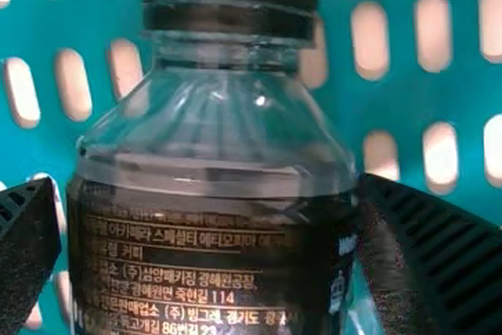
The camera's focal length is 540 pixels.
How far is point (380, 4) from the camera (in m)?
0.154
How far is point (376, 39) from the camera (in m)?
0.157
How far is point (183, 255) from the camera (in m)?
0.106
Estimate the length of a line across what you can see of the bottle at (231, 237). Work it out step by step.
True size ≈ 6.2 cm
Endpoints: (69, 237), (356, 237)
Size in the image = 356 − 69 = 287 px
